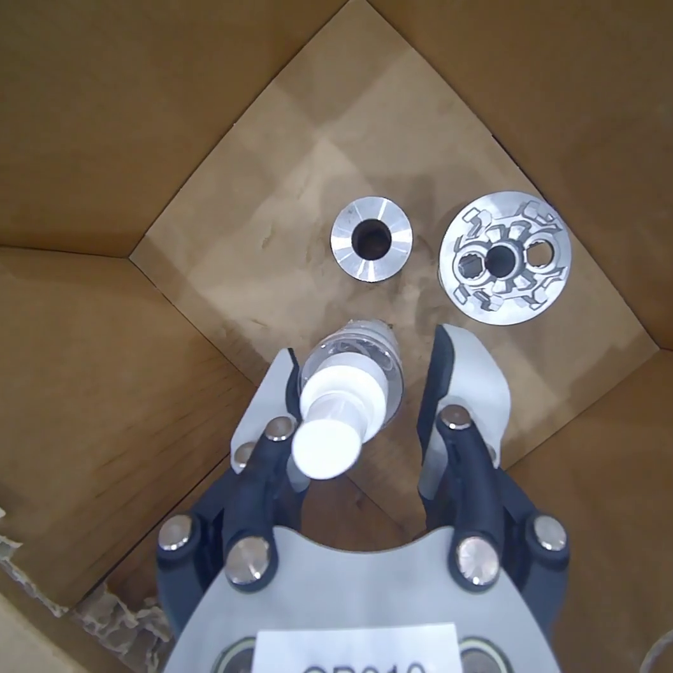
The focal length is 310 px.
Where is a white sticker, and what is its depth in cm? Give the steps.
Pixel: (427, 648)
Endpoints: (255, 648), (458, 648)
Span in pixels = 458 - 255 = 203 px
Real span: about 3.1 cm
Depth = focal length * real span / span in pixels = 310 * 3.1 / 203 = 4.7 cm
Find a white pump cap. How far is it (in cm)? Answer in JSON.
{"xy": [343, 403], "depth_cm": 7.7}
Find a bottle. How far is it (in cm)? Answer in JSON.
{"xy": [351, 379], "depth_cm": 8.4}
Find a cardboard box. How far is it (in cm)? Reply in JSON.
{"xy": [173, 160], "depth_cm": 16.5}
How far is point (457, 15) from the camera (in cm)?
12.1
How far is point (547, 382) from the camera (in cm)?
19.8
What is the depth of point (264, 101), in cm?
17.2
